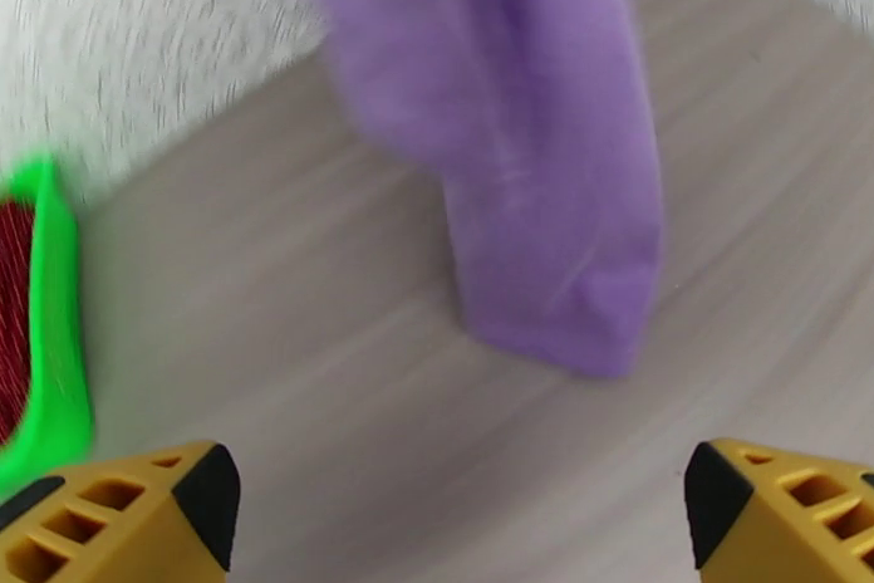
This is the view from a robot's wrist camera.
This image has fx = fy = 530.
Q1. Could you estimate how far the basket near (57,365) is from the fingertips of the gripper, in cm? No need to be exact.
A1. approximately 40 cm

